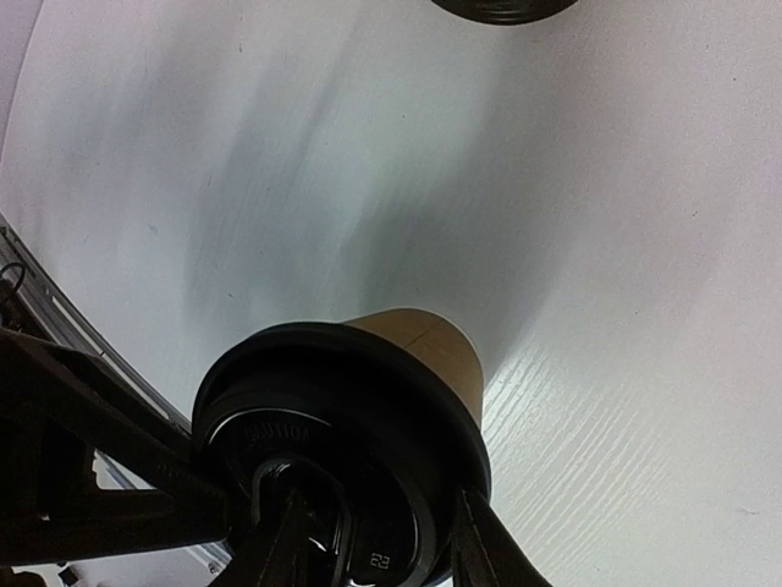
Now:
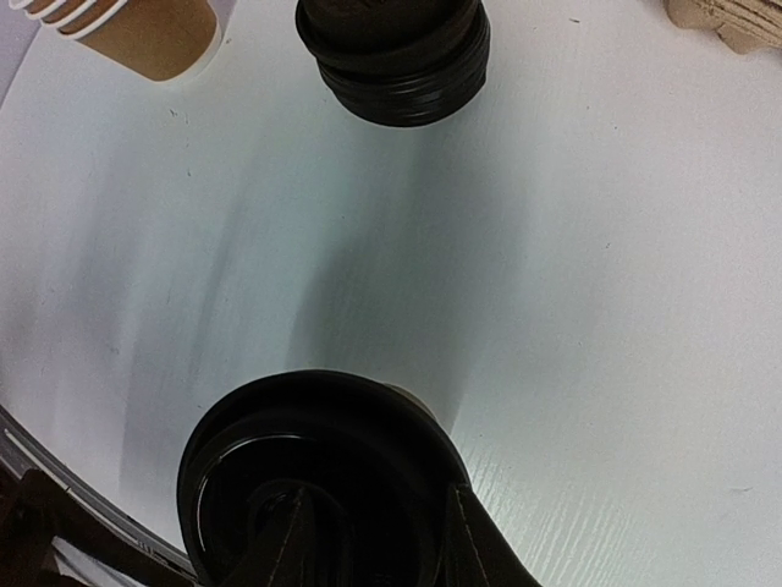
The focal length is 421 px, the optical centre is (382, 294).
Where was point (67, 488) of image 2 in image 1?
[102, 353]
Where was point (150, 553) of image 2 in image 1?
[176, 427]
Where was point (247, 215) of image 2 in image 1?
[299, 99]
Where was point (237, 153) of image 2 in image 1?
[295, 29]
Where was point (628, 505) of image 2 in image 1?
[634, 490]
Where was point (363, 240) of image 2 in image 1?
[422, 144]
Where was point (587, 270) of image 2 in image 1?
[664, 234]
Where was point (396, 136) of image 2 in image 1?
[477, 31]
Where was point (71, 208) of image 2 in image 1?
[120, 77]
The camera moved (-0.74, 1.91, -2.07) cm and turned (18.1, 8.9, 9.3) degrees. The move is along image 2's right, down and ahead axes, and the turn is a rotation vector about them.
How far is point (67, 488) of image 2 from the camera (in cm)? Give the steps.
Same point in image 1: (102, 353)
Lens distortion: too large to triangulate
Depth by eye: about 23.7 cm
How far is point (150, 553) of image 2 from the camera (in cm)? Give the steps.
Same point in image 1: (176, 427)
Lens distortion: too large to triangulate
Depth by eye: about 21.9 cm
